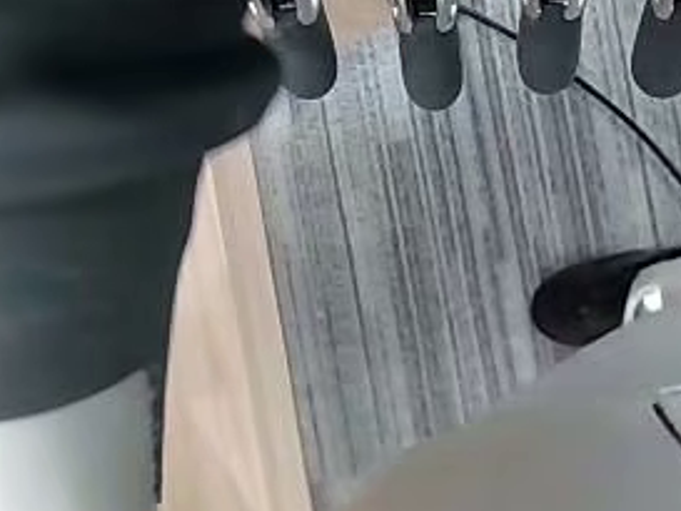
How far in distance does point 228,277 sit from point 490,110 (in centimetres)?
26.2

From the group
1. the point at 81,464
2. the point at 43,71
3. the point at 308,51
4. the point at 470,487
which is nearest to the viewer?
the point at 43,71

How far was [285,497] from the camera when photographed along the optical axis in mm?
670

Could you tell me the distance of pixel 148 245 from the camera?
0.067 metres

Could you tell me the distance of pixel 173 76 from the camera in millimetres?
59

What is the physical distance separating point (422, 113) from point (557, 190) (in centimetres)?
13.6

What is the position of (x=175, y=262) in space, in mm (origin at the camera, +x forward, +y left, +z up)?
(75, 15, -1)

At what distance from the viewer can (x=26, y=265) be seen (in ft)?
0.191

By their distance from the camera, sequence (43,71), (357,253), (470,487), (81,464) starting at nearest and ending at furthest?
1. (43,71)
2. (81,464)
3. (470,487)
4. (357,253)

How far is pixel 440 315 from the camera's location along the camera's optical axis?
664 millimetres

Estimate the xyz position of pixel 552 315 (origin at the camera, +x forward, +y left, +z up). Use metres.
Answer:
(0.613, -0.169, -0.048)

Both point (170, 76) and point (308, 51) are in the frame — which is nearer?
point (170, 76)

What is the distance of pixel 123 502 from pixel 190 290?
24.67 inches

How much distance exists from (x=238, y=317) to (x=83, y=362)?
616mm

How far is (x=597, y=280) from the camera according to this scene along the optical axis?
0.597m

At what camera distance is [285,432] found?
2.271 ft

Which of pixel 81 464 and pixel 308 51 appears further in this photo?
pixel 308 51

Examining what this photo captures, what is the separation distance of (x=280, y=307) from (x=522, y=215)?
0.786 feet

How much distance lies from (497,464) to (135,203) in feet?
0.276

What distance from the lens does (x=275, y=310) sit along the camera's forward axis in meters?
0.726

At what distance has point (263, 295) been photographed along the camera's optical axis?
0.714 m

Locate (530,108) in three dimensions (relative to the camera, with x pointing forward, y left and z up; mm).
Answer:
(633, -156, 120)
